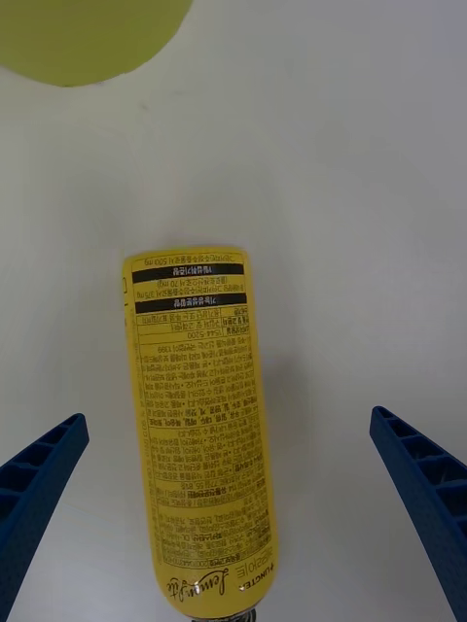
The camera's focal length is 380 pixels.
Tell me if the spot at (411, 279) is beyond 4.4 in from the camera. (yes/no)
yes
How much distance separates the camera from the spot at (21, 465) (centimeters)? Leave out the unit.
10.7
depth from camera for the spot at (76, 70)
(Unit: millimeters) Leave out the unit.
214
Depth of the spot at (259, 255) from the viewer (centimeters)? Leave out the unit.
21.7
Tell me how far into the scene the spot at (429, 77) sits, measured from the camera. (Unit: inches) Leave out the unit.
8.4
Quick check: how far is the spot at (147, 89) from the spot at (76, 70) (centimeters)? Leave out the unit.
4.0
